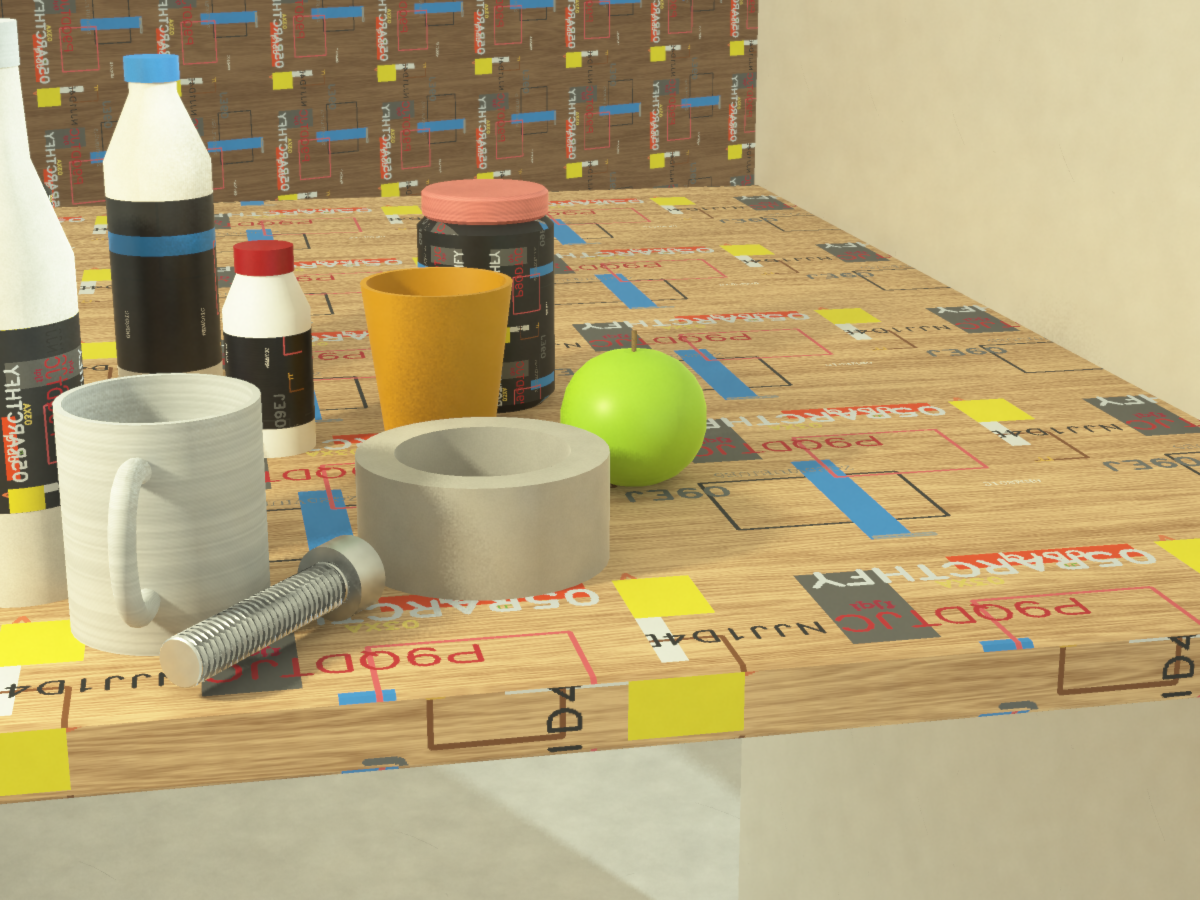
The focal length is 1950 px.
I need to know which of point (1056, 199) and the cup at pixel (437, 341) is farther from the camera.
point (1056, 199)
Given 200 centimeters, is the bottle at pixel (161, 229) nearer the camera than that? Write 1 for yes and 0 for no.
1
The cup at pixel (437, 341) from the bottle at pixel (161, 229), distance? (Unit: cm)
21.5 centimeters
